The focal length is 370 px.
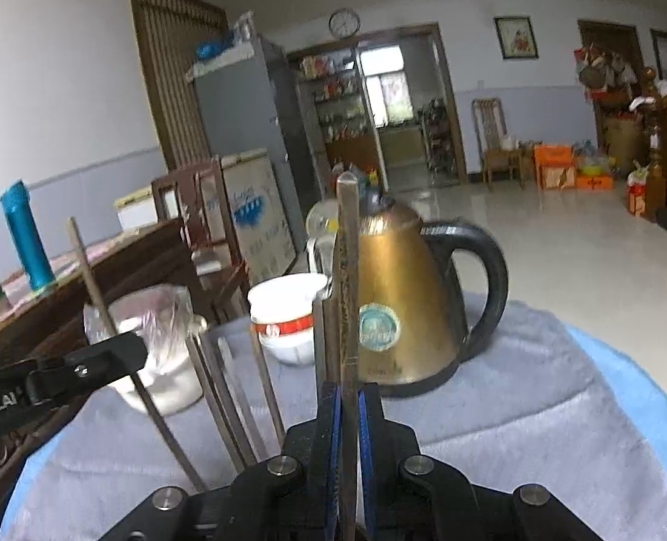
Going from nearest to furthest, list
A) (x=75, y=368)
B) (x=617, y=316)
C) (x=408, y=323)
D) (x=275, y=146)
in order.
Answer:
(x=75, y=368), (x=408, y=323), (x=617, y=316), (x=275, y=146)

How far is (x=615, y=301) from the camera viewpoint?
4.608 ft

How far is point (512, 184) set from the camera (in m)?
3.780

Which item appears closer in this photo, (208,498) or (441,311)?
(208,498)

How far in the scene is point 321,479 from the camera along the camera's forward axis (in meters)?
0.074

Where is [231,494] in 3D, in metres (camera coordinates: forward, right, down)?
(0.066, -0.022, 0.047)

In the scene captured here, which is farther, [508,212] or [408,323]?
[508,212]

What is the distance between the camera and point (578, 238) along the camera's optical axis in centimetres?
214.9

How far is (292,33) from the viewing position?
3.845 m

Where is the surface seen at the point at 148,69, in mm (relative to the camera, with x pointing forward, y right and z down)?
(2117, -1307, -1434)

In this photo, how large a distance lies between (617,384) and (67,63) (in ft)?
8.031

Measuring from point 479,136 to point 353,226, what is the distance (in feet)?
14.714

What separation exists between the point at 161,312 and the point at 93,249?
1.870ft

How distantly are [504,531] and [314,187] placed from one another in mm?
3417

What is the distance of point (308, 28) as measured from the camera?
379.1 cm

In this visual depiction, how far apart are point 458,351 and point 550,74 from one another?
180.74 inches

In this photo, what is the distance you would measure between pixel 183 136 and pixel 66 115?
1131 mm

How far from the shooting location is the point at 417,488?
2.76 inches

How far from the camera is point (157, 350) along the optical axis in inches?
17.20

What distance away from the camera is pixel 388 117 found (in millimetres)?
4457

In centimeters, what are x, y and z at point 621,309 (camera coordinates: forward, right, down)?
(133.2, 132.4, 15.7)

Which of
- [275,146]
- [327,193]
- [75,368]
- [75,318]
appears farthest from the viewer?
[327,193]

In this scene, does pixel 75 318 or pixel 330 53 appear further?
pixel 330 53
